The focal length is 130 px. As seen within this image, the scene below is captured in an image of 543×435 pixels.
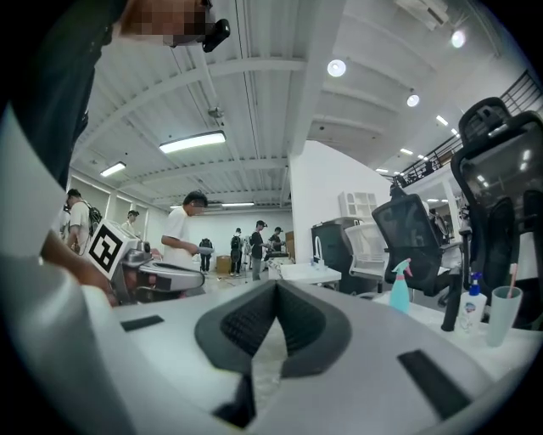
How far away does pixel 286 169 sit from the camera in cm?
286.4

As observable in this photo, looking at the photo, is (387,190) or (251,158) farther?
(387,190)

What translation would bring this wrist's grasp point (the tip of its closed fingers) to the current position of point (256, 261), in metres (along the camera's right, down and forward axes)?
(-0.490, 1.046, 2.861)

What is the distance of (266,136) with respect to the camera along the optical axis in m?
2.06

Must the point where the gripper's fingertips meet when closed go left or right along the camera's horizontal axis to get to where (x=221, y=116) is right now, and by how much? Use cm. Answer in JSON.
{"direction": "left", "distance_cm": 67.3}

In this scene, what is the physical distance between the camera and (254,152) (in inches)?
96.78

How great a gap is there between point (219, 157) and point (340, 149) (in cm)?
540.5

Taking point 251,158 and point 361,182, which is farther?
point 361,182

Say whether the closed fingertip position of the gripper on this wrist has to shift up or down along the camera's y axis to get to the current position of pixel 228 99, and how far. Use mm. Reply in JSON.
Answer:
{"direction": "up", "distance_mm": 1600}

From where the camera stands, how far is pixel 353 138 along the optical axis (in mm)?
4890

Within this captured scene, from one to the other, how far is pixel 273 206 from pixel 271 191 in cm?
79.1

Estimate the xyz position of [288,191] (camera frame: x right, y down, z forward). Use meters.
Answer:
(0.329, -0.737, 3.871)

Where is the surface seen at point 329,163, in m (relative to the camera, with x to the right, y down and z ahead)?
(1.410, -1.406, 3.183)

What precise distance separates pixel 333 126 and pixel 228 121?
4.74 metres

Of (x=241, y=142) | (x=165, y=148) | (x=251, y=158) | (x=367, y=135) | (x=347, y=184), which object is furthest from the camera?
(x=367, y=135)

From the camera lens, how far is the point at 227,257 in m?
4.51

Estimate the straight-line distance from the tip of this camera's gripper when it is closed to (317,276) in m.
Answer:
1.02

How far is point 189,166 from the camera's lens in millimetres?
2654

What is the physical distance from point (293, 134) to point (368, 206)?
2.43 metres

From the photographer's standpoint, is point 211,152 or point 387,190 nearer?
point 211,152

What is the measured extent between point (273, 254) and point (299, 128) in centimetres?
242.6

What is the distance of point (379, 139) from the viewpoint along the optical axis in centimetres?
460.1

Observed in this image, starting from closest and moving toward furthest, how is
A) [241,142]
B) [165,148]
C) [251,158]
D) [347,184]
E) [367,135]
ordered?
1. [165,148]
2. [241,142]
3. [251,158]
4. [347,184]
5. [367,135]

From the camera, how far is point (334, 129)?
4604 millimetres

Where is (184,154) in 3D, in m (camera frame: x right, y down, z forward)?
(-1.961, -1.299, 2.210)

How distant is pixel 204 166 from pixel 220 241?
297.2 cm

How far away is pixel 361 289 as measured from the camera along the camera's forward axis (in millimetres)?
1281
